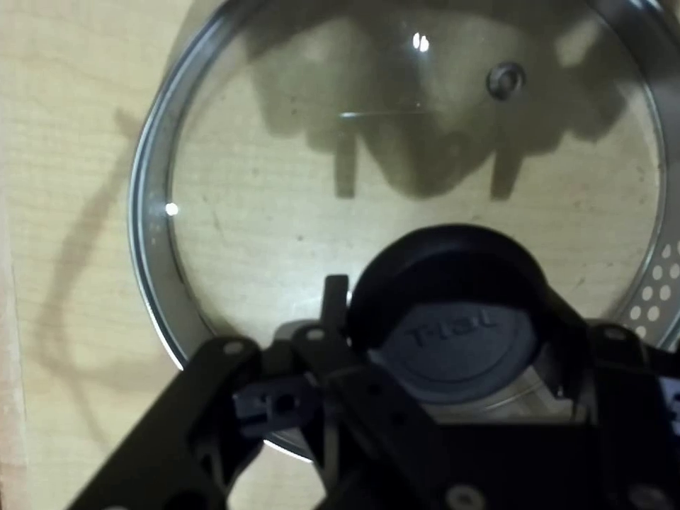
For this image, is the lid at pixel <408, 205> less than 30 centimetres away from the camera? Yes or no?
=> Yes.
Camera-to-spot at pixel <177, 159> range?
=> From the viewpoint of this photo, the spot at pixel <177, 159> is 20.0 centimetres away.
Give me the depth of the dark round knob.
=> Relative to the camera, the dark round knob sits at a depth of 13.2 centimetres.
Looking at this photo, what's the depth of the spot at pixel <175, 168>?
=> The spot at pixel <175, 168> is at a depth of 20.1 centimetres.
